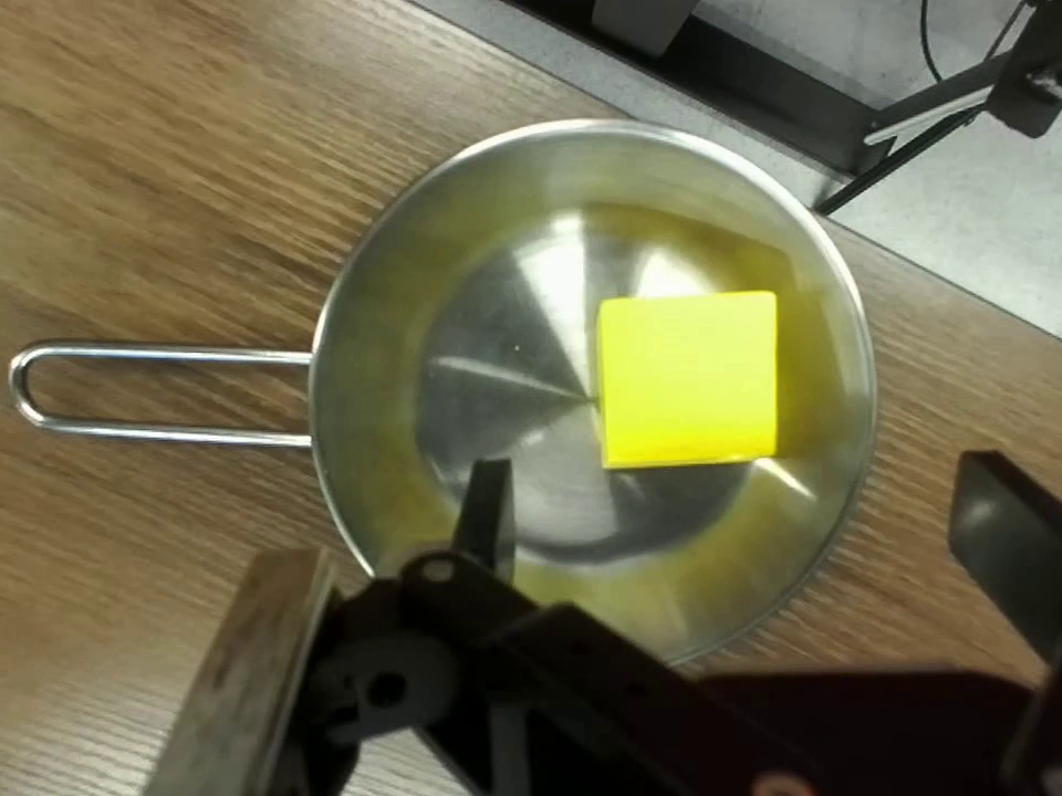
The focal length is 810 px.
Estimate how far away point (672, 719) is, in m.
0.079
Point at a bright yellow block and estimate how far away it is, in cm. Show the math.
Pixel: (687, 346)
Endpoints: (599, 383), (776, 375)
Size in the image = √((776 − 599)² + (383 − 375)²) = 177 px
Physical size ≈ 4.2 cm
Distance = focal length × physical size / size in the image = 810 × 4.2 / 177 = 19.2 cm
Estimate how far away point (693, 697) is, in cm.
8.2
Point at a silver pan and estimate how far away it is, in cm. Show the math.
Pixel: (579, 213)
Endpoints: (394, 566), (524, 128)
Size in the image = √((524 − 394)² + (566 − 128)²) = 457 px
Physical size ≈ 11.1 cm
Distance = focal length × physical size / size in the image = 810 × 11.1 / 457 = 19.7 cm
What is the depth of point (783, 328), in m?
0.210
